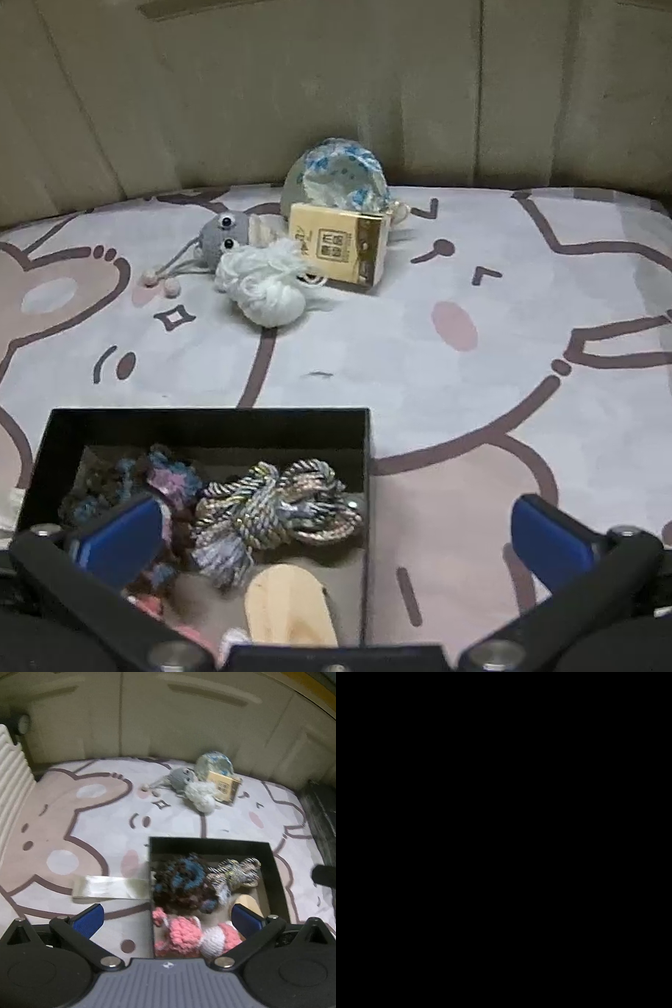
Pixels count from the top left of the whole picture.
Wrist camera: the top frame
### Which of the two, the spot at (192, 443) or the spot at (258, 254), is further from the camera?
the spot at (258, 254)

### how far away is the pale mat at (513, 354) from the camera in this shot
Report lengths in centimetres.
around 36.5 centimeters

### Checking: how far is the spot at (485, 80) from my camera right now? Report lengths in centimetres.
around 38.4 centimeters

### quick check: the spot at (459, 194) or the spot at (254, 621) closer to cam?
the spot at (254, 621)

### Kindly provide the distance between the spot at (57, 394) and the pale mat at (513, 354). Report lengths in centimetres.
around 34.7 centimeters

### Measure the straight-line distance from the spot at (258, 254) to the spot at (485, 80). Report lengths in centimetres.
around 22.2 centimeters

